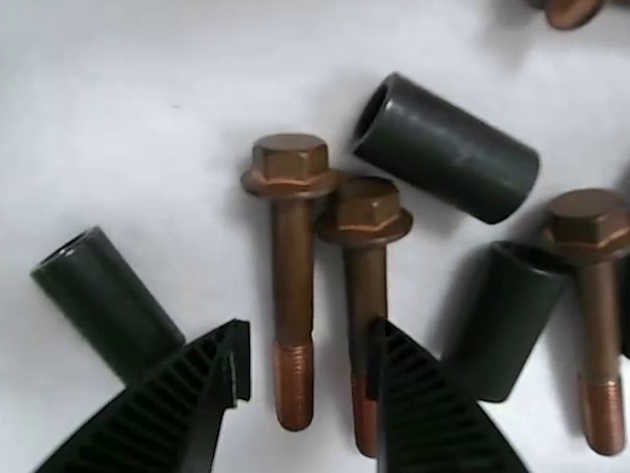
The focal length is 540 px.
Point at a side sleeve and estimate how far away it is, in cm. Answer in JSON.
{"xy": [507, 315], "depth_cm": 12.0}
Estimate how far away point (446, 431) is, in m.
0.093
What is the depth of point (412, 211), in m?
0.127
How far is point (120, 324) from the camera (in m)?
0.120
